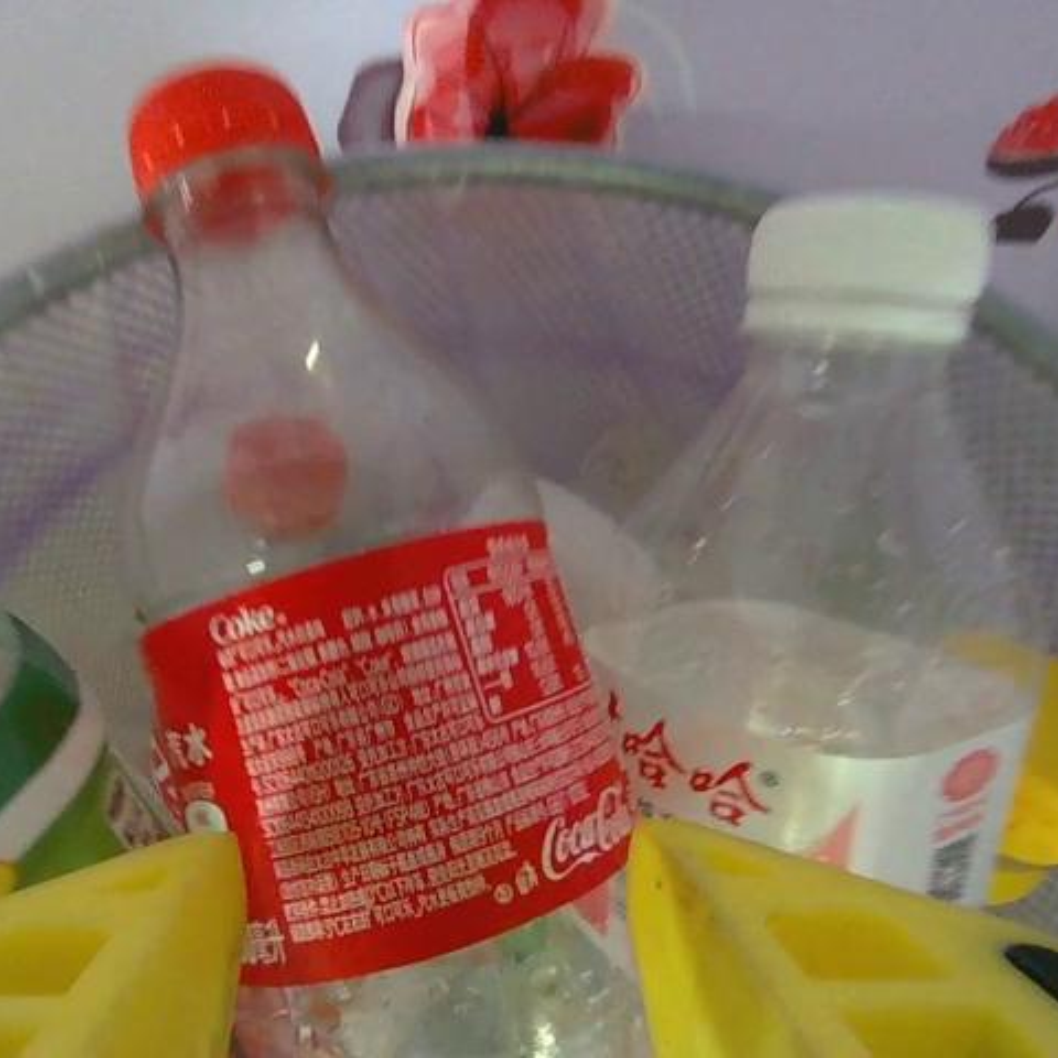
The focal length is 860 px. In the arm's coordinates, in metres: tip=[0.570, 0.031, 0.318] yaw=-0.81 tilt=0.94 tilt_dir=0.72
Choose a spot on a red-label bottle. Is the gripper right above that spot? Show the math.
Red-label bottle: at (373, 752)
Going straight down, the gripper lands at: (435, 870)
Error right in the image ≈ -0.007 m
Error up in the image ≈ 0.013 m
Image right, in the arm's axes = (cos(yaw), sin(yaw)) = (cos(-0.81), sin(-0.81)) = (0.689, -0.724)
Image up, in the arm's axes = (-sin(yaw), cos(yaw)) = (0.724, 0.689)
Move = error right × image right + error up × image up = -0.007 × (0.689, -0.724) + 0.013 × (0.724, 0.689) = (0.005, 0.014) m
New position = tip + move = (0.570, 0.031) + (0.005, 0.014) = (0.575, 0.045) m
Distance to move = √(0.005² + 0.014²) = 0.015 m
Lined up (within 0.02 m)? 0.015 < 0.02, so yes
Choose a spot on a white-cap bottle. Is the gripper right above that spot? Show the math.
White-cap bottle: at (845, 640)
Going straight down, the gripper lands at: (435, 870)
Error right in the image ≈ 0.059 m
Error up in the image ≈ 0.032 m
Image right, in the arm's axes = (cos(yaw), sin(yaw)) = (cos(-0.81), sin(-0.81)) = (0.689, -0.724)
Image up, in the arm's axes = (-sin(yaw), cos(yaw)) = (0.724, 0.689)
Move = error right × image right + error up × image up = 0.059 × (0.689, -0.724) + 0.032 × (0.724, 0.689) = (0.064, -0.021) m
New position = tip + move = (0.570, 0.031) + (0.064, -0.021) = (0.634, 0.010) m
Distance to move = √(0.064² + (-0.021)²) = 0.067 m
Lined up (within 0.02 m)? 0.067 ≥ 0.02, so no
